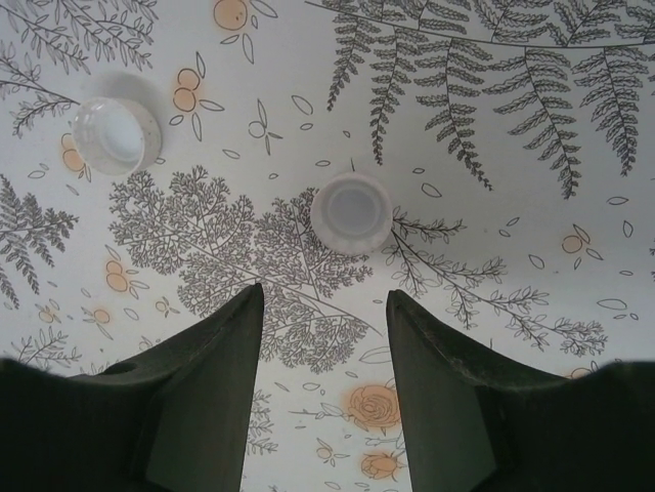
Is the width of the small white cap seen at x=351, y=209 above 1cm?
yes
